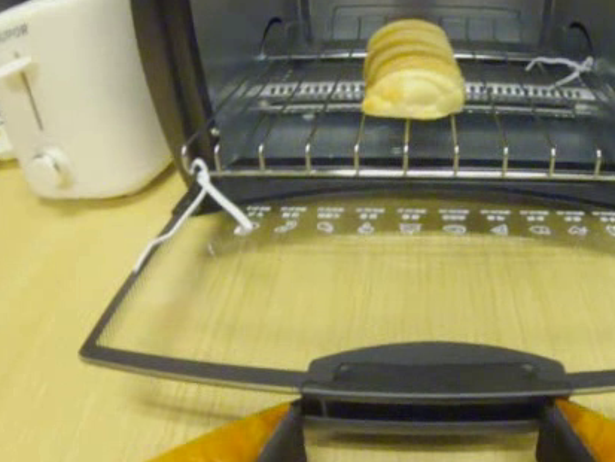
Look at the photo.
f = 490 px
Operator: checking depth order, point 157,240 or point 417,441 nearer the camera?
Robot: point 417,441
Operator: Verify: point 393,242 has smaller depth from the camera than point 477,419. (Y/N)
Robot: N
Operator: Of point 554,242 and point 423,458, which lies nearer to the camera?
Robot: Point 423,458, I think.
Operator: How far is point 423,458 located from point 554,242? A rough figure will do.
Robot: About 6 inches apart.
